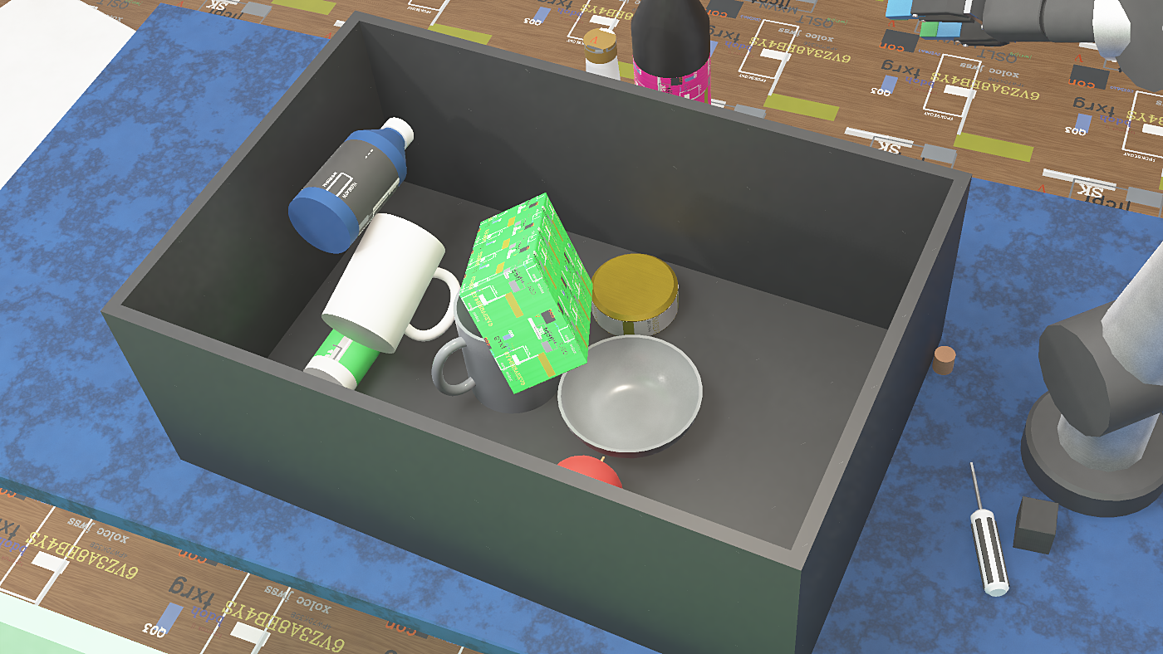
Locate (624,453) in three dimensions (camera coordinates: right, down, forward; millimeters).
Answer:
(37, 110, 1255)

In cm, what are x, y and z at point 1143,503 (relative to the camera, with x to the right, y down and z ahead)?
(47.4, 14.9, 121.6)

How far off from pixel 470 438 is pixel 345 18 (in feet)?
6.909

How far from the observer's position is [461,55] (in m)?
1.344

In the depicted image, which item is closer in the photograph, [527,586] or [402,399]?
[527,586]

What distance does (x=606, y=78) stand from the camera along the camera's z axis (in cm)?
129.5

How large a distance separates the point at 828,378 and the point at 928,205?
201 millimetres

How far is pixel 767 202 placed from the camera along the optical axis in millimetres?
1307

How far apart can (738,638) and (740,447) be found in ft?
0.784

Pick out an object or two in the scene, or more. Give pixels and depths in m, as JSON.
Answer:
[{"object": "cap", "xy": [944, 360], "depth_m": 1.318}, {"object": "bottle", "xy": [351, 187], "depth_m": 1.284}]

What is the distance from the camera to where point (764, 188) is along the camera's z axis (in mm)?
1296

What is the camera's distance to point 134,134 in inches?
64.00

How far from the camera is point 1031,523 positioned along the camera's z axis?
1.192 metres

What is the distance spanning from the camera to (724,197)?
4.362 feet

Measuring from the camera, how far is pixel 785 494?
1264mm

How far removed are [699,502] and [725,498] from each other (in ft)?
0.078

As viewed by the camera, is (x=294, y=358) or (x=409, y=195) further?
(x=409, y=195)

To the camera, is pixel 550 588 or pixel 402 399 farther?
pixel 402 399
